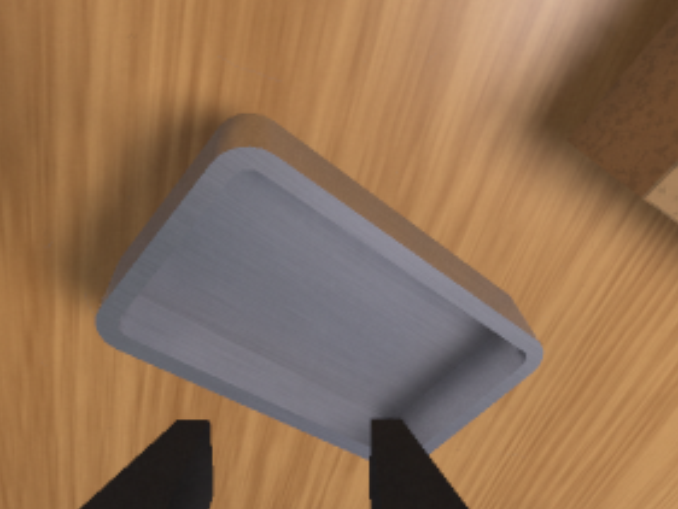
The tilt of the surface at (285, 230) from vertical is 90 degrees.
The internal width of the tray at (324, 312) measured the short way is 8 cm.
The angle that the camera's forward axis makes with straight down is 34 degrees.
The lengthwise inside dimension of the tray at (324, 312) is 14 cm.
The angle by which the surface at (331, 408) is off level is 90 degrees.
